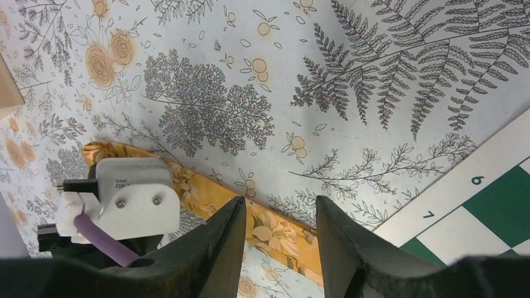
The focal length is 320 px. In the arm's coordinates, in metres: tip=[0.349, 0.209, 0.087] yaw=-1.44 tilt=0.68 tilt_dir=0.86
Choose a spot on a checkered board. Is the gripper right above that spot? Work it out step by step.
Checkered board: at (509, 205)
Where the gripper would land: (340, 149)
Offset right in the picture ≈ 0.101 m
Offset up in the picture ≈ -0.016 m
Picture right, in the arm's axes = (cos(yaw), sin(yaw)) = (cos(-1.44), sin(-1.44)) = (0.130, -0.991)
Picture up, in the arm's axes = (-sin(yaw), cos(yaw)) = (0.991, 0.130)
Move = offset right × picture right + offset up × picture up = 0.101 × (0.130, -0.991) + (-0.016) × (0.991, 0.130) = (-0.003, -0.102) m
Target = tip + move = (0.349, 0.209) + (-0.003, -0.102) = (0.346, 0.107) m
Distance to move = √((-0.003)² + (-0.102)²) = 0.102 m
Lined up (within 0.02 m)? 0.102 ≥ 0.02, so no
